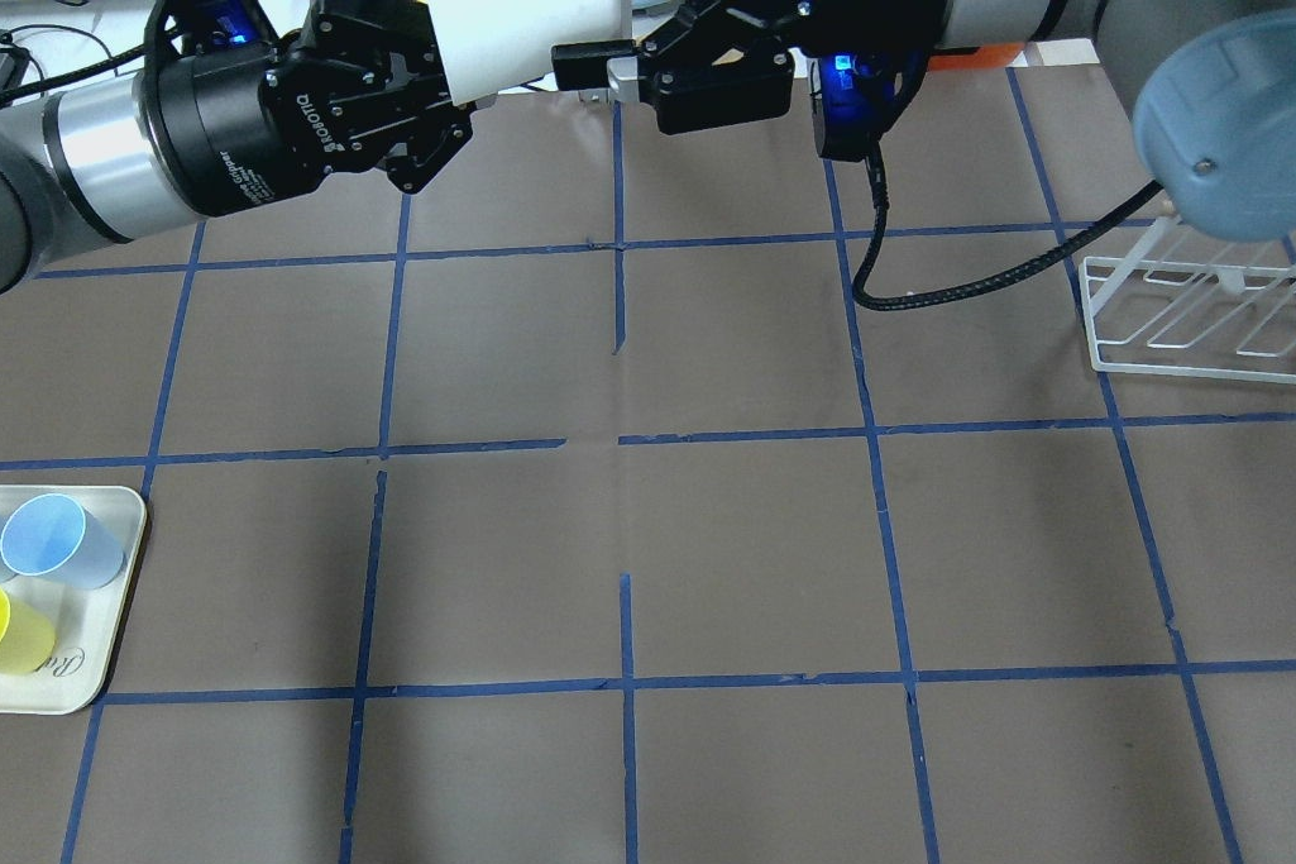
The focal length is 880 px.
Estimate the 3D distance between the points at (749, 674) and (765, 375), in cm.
30.4
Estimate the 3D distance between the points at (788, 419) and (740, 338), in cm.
10.6
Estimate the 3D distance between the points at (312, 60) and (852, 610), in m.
0.623
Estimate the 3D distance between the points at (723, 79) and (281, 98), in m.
0.210
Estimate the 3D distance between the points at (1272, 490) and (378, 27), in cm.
87.9
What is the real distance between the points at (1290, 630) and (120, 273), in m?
1.224
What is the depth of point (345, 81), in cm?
42.1
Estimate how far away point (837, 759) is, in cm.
74.8
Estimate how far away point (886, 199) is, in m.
0.976
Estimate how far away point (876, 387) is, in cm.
89.7
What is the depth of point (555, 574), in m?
0.830
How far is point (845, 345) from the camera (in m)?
0.912
